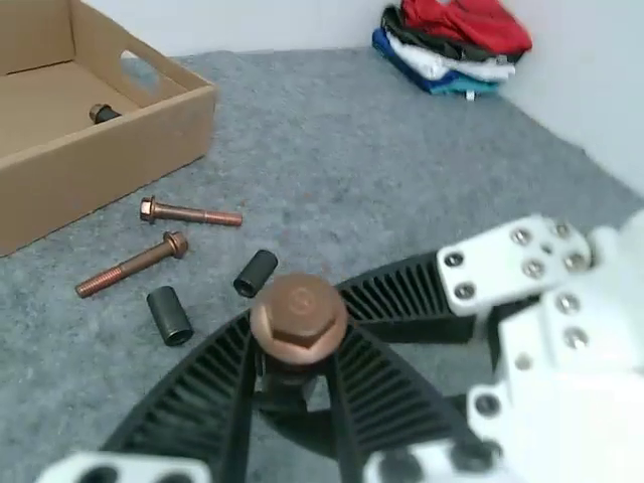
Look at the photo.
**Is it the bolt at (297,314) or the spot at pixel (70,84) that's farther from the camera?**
The spot at pixel (70,84).

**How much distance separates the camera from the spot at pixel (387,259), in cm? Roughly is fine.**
~38 cm.

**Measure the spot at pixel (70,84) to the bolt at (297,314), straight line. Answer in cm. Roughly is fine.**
~42 cm.

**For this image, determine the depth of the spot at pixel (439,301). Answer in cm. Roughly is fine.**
~13 cm.

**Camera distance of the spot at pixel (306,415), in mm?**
~132 mm.

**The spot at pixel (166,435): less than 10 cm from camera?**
Yes.

